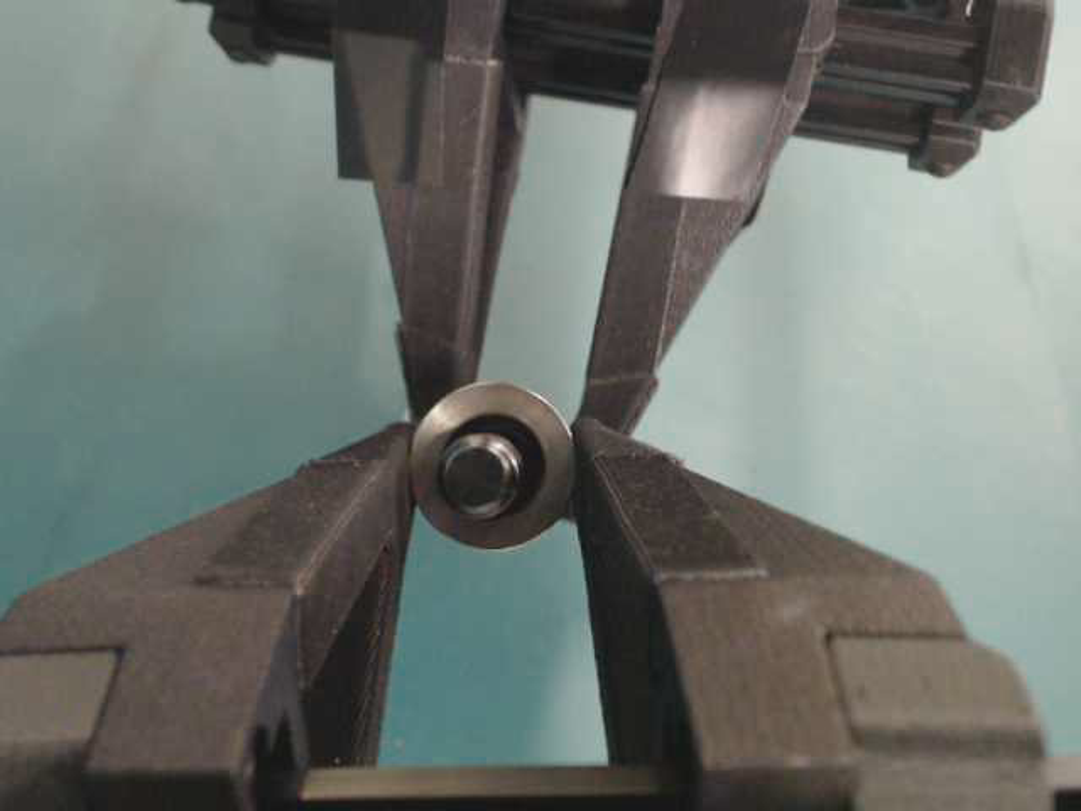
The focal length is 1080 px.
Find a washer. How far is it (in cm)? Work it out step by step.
Pixel: (492, 529)
Edge pixels: (491, 382), (491, 548)
Apparent size = 548 − 382 = 166 px
Actual size ≈ 2.3 cm
Distance = focal length × actual size ÷ apparent size = 1080 × 2.3 ÷ 166 = 15.0 cm
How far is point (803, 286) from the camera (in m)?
0.292
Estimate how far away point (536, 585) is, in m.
0.234
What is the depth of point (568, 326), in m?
0.266
